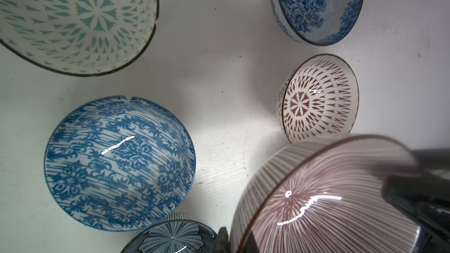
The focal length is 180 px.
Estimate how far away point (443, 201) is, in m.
0.079
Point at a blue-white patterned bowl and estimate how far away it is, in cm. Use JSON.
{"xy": [120, 156], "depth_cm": 20.1}
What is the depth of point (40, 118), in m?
0.181
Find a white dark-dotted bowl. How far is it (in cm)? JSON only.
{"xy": [318, 95], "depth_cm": 25.7}
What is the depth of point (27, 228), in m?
0.193
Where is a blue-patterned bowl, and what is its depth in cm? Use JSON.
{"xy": [316, 0], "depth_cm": 24.0}
